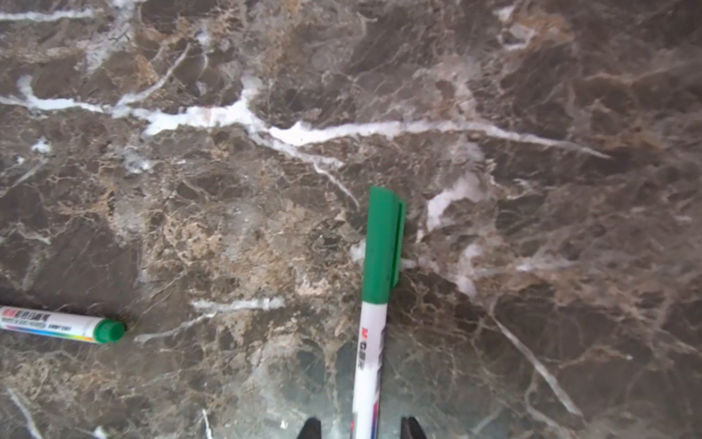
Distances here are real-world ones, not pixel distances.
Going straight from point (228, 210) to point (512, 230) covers 0.121 meters.
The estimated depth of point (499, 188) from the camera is 0.116 meters.
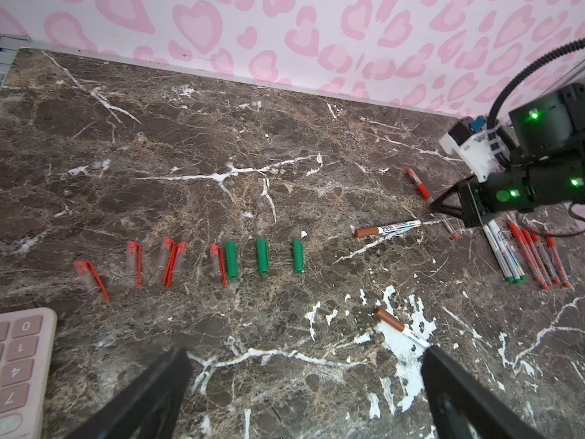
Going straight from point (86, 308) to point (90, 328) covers 0.019 meters.
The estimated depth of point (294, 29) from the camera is 0.432 meters.
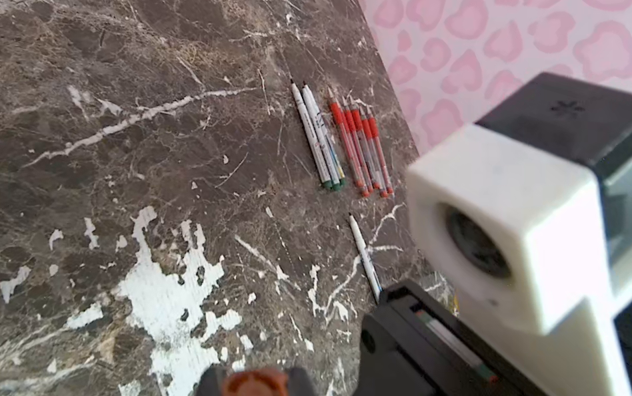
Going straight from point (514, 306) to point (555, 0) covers 0.817 meters.
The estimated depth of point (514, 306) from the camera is 0.100 meters.
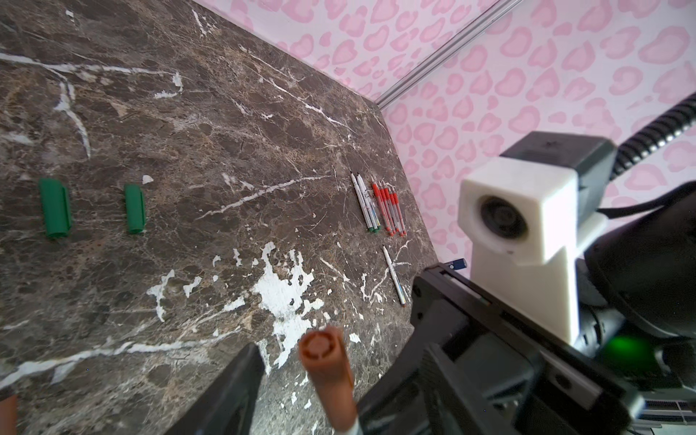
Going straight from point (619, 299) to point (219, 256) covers 0.323 meters.
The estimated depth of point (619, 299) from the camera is 0.136 meters.
